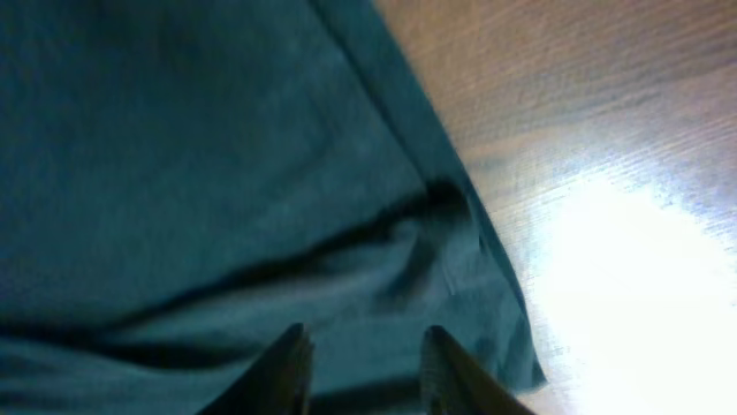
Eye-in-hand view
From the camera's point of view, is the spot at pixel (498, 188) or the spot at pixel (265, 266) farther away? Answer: spot at pixel (265, 266)
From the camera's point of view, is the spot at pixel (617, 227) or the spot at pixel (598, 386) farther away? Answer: spot at pixel (598, 386)
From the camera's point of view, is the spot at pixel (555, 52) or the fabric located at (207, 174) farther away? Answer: fabric located at (207, 174)
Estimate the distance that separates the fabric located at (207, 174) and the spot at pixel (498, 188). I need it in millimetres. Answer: 160
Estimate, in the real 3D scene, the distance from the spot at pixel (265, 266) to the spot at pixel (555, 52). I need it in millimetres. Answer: 192
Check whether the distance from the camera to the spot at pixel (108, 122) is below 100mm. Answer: no
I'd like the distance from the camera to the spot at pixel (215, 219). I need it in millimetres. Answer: 220
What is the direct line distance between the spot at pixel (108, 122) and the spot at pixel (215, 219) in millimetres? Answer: 80
